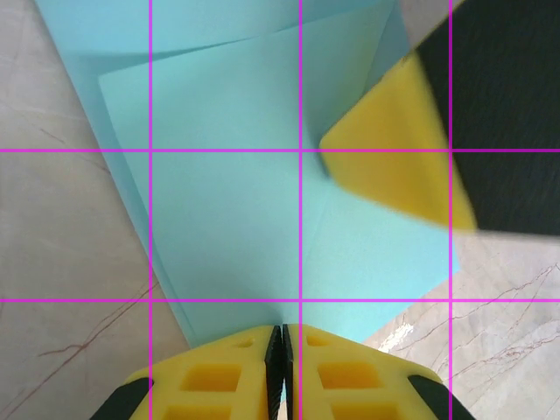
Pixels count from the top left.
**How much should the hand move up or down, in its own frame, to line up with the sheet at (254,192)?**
up by 3.9 cm

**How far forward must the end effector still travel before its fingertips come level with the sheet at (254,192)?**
roughly 1.2 cm

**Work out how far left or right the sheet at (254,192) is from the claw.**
left by 0.6 cm

